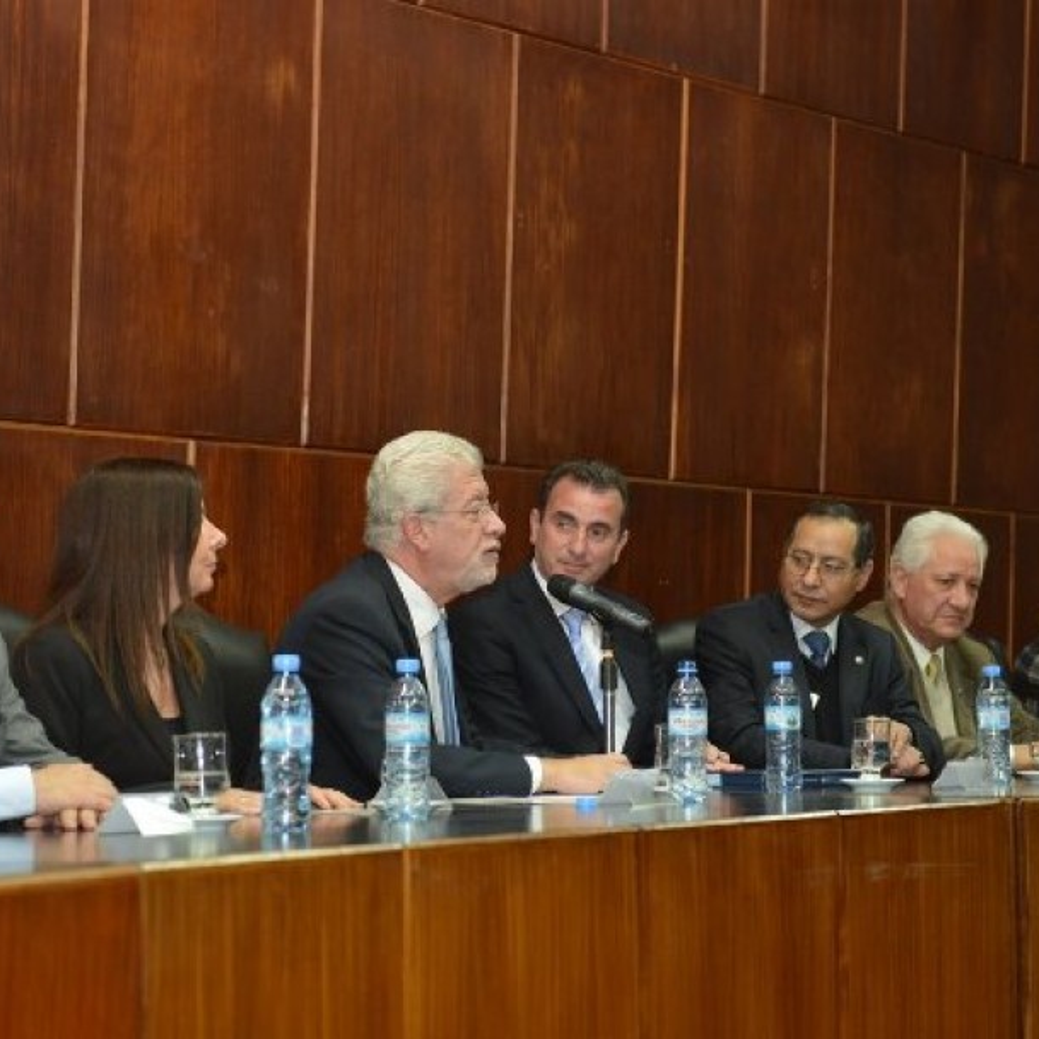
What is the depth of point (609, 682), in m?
4.082
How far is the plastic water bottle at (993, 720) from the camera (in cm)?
446.9
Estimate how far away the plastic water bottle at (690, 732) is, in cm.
371.7
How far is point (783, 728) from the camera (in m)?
4.174
